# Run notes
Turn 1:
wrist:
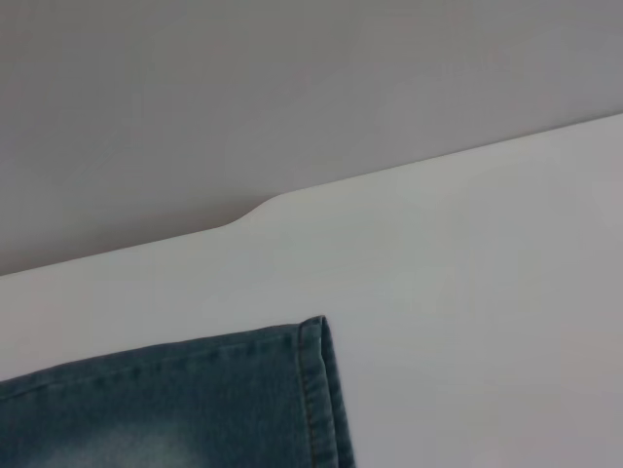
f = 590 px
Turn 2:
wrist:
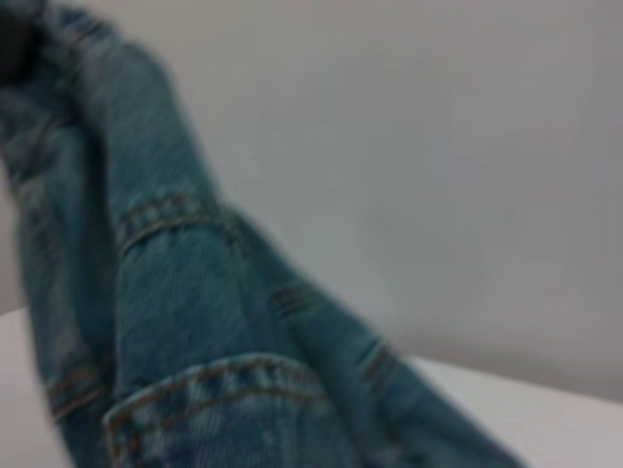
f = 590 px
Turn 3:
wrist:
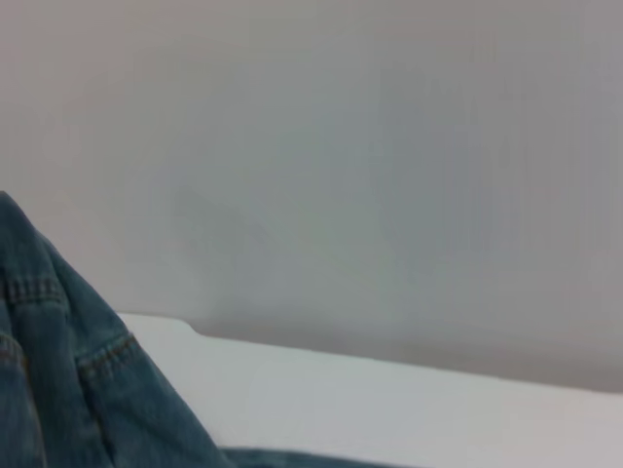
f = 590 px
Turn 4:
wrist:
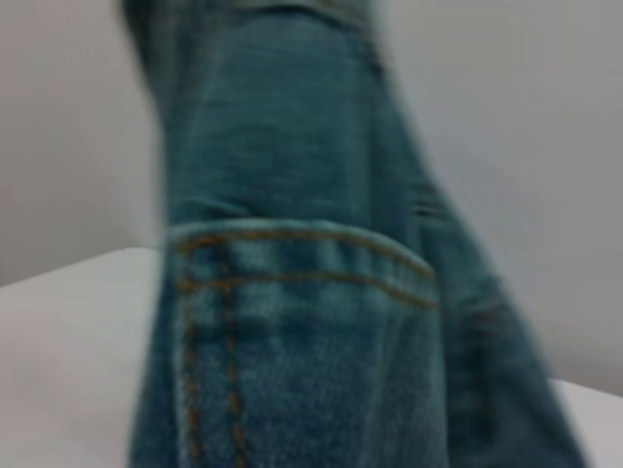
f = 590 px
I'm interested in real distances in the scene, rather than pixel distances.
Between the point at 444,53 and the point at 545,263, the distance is 0.144 meters.
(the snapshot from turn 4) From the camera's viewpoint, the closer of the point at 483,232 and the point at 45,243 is the point at 483,232.
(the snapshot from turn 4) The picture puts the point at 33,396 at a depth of 0.405 meters.
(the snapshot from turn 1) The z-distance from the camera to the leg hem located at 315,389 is 0.380 meters.
